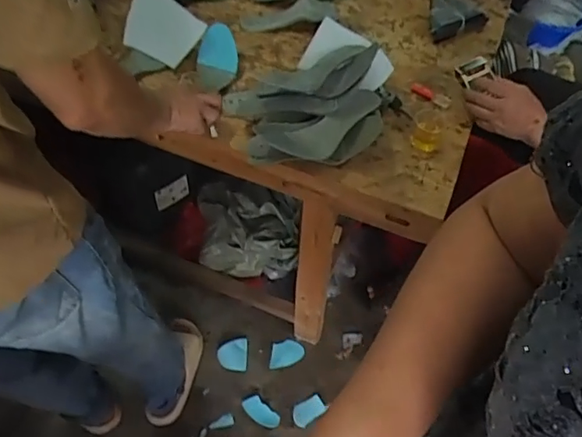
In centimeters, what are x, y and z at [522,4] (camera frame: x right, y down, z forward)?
(89.4, -82.7, 198.0)

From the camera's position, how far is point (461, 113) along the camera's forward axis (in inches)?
38.60

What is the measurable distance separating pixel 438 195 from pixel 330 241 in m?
0.277

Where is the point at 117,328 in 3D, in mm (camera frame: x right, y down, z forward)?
(-313, 197, 923)

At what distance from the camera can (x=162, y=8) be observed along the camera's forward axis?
102.1 centimetres

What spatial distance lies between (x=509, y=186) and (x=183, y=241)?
4.310 ft

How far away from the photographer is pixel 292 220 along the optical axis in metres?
1.435

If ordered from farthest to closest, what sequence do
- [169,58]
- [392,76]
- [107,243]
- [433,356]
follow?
1. [169,58]
2. [392,76]
3. [107,243]
4. [433,356]

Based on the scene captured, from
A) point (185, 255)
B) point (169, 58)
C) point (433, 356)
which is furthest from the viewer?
point (185, 255)

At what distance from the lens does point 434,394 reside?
1.032 feet

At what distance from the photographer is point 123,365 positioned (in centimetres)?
104.6

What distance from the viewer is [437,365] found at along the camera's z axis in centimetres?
31.6

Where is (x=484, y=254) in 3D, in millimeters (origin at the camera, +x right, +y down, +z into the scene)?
(131, 25, 347)

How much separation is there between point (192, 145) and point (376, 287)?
745 mm

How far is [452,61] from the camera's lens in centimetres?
110.5

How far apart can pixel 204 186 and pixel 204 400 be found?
2.020 feet

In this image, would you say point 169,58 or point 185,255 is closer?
point 169,58

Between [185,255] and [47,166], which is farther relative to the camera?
[185,255]

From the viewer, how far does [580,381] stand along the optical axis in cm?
17.1

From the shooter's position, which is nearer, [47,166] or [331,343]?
[47,166]

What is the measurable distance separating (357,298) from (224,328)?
1.268ft

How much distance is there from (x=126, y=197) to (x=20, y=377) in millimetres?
616

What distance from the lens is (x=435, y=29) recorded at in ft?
3.664
